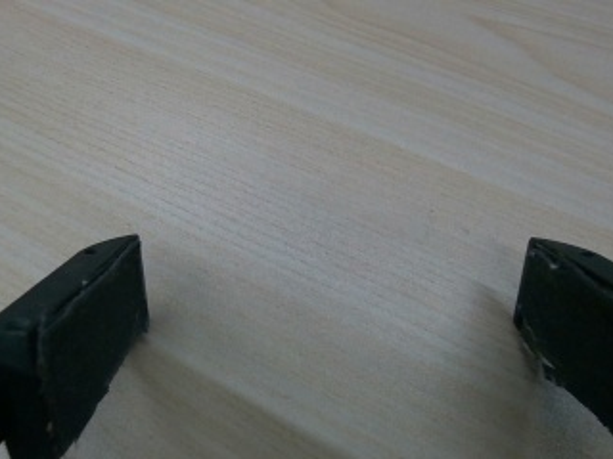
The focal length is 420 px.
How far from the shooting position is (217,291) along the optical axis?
0.339ft

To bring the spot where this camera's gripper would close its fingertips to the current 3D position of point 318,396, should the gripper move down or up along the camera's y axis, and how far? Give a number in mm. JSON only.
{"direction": "down", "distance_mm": 31}

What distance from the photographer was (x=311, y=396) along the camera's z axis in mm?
93

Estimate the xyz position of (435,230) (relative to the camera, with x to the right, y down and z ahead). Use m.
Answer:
(0.035, 0.000, 0.114)

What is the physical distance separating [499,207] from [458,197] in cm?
1.1

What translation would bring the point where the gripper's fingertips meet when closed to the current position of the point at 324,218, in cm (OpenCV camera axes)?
(-0.1, -0.9, 0.1)

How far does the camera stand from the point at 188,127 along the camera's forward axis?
0.127 metres

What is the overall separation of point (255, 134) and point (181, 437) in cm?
8.3

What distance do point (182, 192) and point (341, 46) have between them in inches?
3.04

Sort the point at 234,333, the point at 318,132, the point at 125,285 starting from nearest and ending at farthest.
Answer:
the point at 125,285
the point at 234,333
the point at 318,132

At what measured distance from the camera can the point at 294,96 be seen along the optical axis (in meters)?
0.134

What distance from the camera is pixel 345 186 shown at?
0.119 m

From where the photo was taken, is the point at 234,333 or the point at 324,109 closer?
the point at 234,333

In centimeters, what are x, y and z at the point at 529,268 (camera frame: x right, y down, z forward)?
(4.5, 0.8, 8.5)

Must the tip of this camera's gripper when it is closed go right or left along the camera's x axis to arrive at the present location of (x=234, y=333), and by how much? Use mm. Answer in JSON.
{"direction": "left", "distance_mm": 23}

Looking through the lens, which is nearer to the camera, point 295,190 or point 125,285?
point 125,285

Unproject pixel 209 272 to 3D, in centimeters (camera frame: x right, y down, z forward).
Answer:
(-2.5, 1.1, 10.6)

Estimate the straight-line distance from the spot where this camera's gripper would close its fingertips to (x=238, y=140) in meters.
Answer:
0.044

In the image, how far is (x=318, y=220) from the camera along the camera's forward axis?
0.113 meters

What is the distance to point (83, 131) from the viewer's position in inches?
4.91

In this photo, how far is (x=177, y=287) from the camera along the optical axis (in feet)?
0.339

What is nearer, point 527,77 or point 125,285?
point 125,285

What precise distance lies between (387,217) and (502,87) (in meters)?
0.066

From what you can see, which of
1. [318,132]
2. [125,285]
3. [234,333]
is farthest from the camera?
[318,132]

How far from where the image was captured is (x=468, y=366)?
0.097 meters

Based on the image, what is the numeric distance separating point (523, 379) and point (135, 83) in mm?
140

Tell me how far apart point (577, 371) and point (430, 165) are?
6.7 cm
